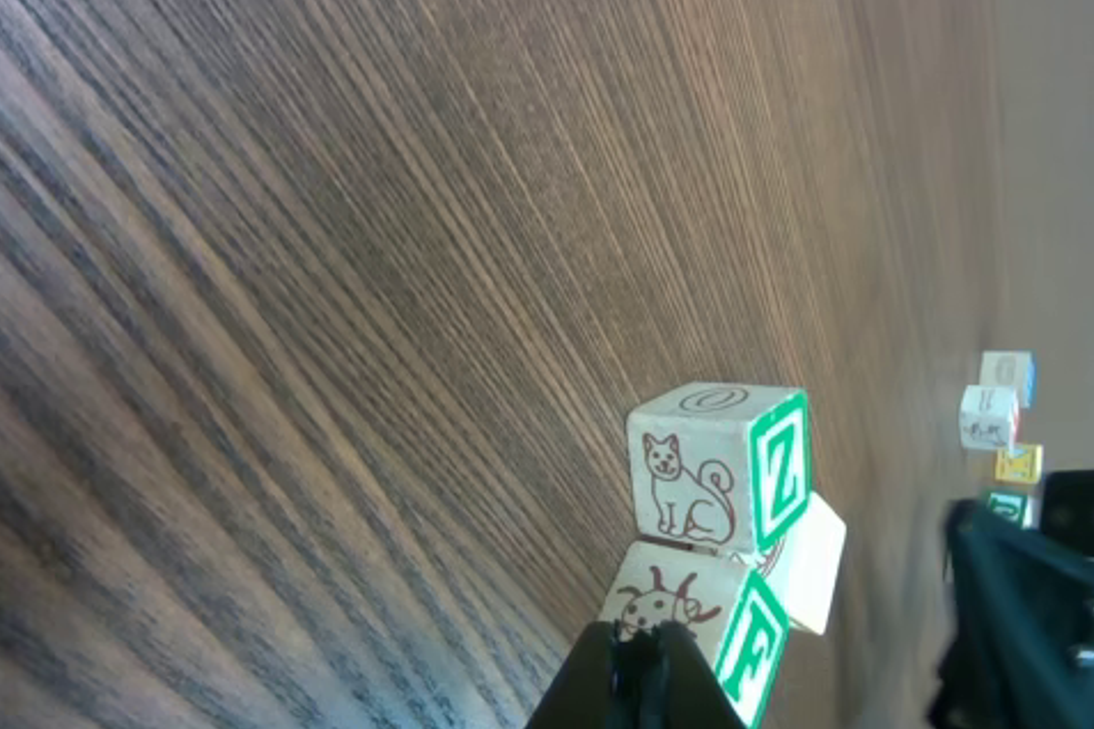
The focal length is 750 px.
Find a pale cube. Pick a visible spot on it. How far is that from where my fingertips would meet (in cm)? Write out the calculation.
Where the fingertips would meet: at (636, 659), depth ≈ 9.5 cm
Pale cube: at (991, 402), depth ≈ 45.6 cm
Forward = object depth − fingertip depth = 45.6 − 9.5 = 36.1 cm
Right of the fingertips ≈ 21.5 cm
Down from the fingertips ≈ -3.0 cm
Distance = √(forward² + right² + down²) = √(36.1² + 21.5² + (-3.0)²) = 42.1 cm
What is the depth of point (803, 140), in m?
0.237
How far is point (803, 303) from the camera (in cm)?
24.5
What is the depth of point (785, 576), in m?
0.174
